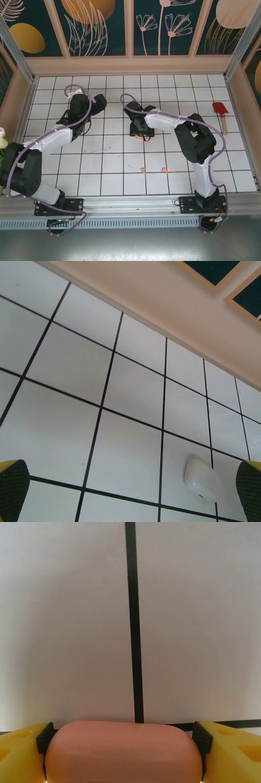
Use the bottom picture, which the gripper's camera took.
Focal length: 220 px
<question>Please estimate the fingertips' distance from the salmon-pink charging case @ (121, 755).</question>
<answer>0.7 in</answer>
